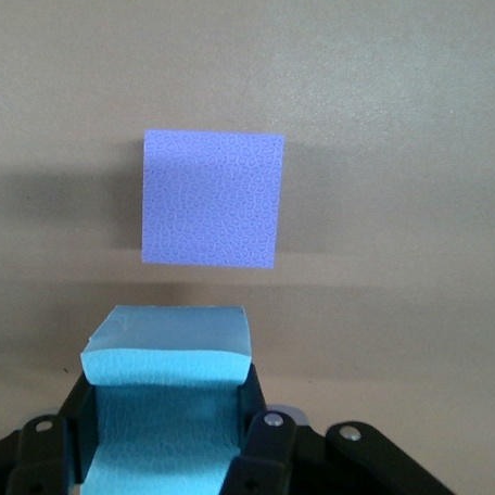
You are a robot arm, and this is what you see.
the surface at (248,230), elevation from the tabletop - 0.060 meters.
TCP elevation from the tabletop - 0.091 meters.
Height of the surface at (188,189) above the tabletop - 0.059 meters.
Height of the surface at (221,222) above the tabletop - 0.060 meters.
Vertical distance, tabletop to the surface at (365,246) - 0.000 meters.
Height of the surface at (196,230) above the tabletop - 0.060 meters.
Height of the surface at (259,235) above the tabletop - 0.060 meters.
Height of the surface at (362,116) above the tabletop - 0.000 meters.
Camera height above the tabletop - 0.237 meters.
